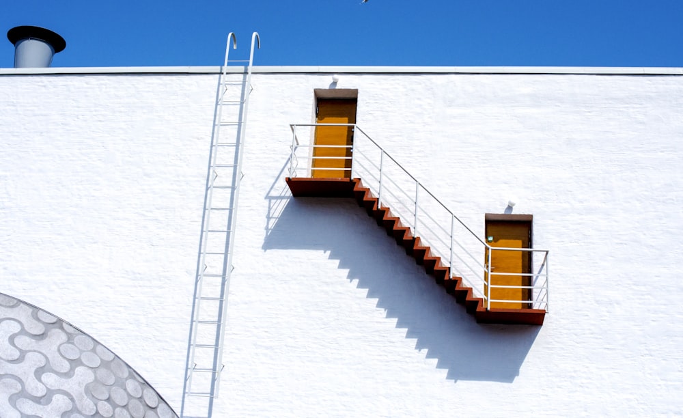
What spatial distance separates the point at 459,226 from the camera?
1989 cm

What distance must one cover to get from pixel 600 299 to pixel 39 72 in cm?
1454

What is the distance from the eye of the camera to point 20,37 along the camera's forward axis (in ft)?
85.7

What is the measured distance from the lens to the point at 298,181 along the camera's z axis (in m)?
19.7

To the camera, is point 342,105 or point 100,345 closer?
point 100,345

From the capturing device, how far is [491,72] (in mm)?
21016

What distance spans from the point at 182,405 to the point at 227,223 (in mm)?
4154

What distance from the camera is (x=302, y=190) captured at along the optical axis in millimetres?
20156

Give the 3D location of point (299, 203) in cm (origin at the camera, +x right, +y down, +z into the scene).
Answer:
(-96, -13, 2052)

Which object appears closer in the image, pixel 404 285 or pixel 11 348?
pixel 11 348

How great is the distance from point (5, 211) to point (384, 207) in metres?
9.08

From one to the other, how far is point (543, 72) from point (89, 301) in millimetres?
11664

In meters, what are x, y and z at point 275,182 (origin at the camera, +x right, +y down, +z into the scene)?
(-1.52, -0.61, 20.67)

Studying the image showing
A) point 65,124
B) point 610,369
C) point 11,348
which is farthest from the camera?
point 65,124

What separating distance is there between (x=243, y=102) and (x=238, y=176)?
1.90 meters

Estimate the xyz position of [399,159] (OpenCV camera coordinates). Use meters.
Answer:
(1.32, -1.13, 20.55)

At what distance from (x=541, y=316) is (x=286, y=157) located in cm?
681

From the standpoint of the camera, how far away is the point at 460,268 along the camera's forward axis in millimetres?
19609

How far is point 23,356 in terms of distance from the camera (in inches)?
536

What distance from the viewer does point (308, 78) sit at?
21453 millimetres

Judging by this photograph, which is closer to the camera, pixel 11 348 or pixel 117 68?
pixel 11 348

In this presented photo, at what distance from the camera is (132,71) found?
72.3 feet

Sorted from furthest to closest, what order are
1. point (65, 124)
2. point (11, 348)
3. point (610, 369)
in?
1. point (65, 124)
2. point (610, 369)
3. point (11, 348)
